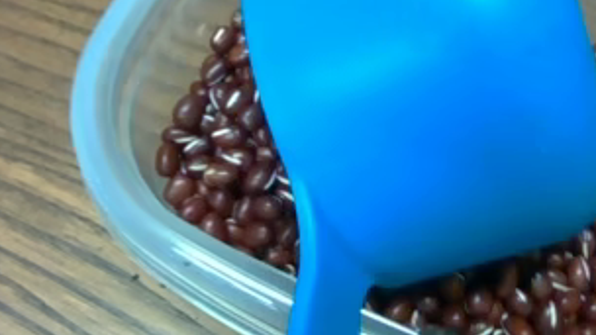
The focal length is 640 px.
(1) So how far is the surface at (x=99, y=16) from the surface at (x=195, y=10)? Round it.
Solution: 3 in.
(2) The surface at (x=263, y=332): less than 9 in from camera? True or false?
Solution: True.
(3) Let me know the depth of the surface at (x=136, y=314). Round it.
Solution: 7 in.
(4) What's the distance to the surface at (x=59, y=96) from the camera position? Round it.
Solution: 8 in.
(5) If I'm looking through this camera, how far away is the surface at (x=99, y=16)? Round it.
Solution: 9 in.
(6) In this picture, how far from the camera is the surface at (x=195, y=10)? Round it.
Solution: 6 in.
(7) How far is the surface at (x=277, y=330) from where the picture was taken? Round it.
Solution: 4 in.
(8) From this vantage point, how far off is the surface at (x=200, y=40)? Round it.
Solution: 6 in.
